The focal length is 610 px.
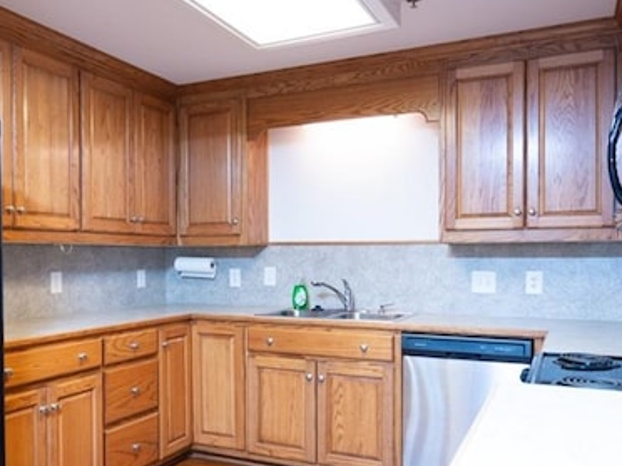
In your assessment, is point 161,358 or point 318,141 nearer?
point 161,358

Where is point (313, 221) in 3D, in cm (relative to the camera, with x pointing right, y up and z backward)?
(1, 7, -377)

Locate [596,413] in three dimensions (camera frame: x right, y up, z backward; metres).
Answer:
(0.55, -0.35, -1.22)

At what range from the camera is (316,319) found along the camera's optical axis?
125 inches

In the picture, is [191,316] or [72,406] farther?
[191,316]

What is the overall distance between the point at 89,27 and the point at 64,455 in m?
1.93

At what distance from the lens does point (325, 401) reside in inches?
123

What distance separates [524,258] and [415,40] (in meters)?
1.25

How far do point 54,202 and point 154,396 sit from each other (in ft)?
3.69

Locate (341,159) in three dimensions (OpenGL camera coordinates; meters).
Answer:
(0.17, 0.44, -3.72)

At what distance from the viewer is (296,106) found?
3560 millimetres

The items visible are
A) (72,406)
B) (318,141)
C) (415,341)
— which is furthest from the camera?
(318,141)

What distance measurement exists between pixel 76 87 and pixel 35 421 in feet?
5.35

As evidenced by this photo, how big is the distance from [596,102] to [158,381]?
2.52 m

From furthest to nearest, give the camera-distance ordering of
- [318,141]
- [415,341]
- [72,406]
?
[318,141] → [415,341] → [72,406]

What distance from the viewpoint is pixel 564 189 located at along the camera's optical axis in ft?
9.96

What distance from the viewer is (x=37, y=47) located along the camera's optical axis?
8.92ft

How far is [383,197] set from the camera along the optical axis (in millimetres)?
3615

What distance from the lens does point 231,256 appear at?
3979 millimetres

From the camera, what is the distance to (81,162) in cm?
295

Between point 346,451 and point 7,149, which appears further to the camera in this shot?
point 346,451

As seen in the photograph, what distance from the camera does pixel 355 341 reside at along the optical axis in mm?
3065

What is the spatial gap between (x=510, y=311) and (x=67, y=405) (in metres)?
2.28
